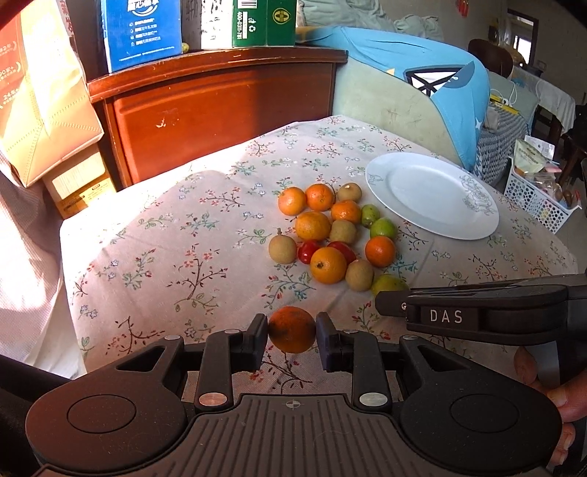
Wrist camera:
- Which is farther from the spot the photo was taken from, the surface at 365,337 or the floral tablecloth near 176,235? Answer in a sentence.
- Between the floral tablecloth near 176,235 and the surface at 365,337, the one that lies farther from the camera is the floral tablecloth near 176,235.
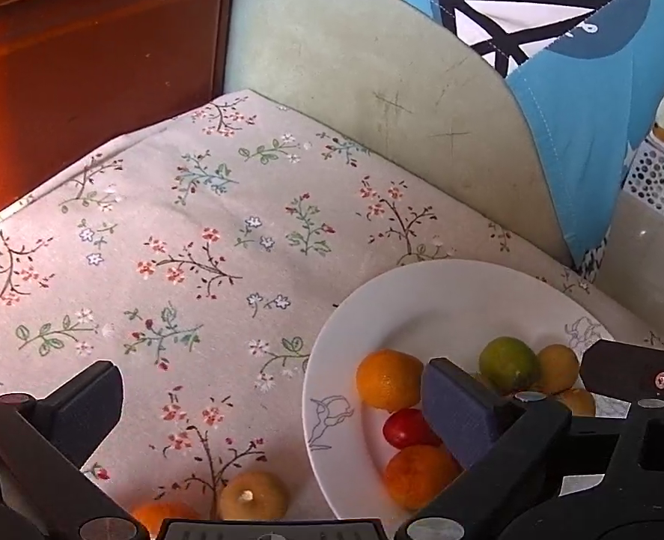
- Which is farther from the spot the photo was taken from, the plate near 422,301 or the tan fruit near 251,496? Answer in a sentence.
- Between the tan fruit near 251,496 and the plate near 422,301, the one that lies farther from the camera is the plate.
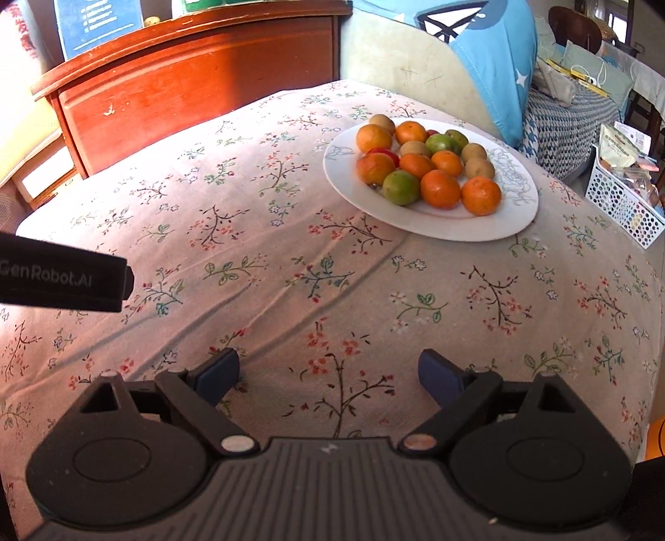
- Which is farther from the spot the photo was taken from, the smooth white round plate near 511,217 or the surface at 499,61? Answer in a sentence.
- Between the surface at 499,61 and the smooth white round plate near 511,217, the one that lies farther from the camera is the surface at 499,61.
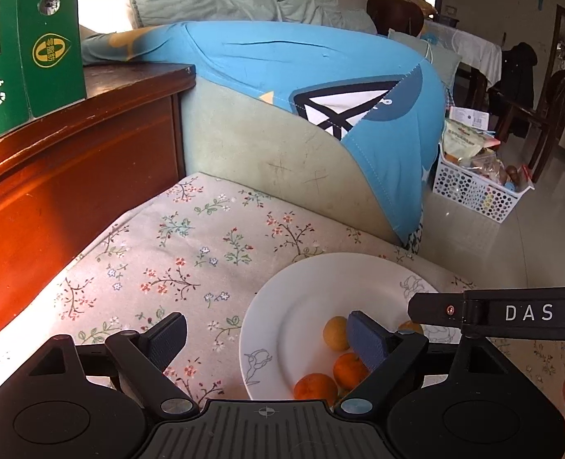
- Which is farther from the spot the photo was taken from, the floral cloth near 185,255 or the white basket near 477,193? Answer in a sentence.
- Between the white basket near 477,193 and the floral cloth near 185,255, the one that lies farther from the camera is the white basket.
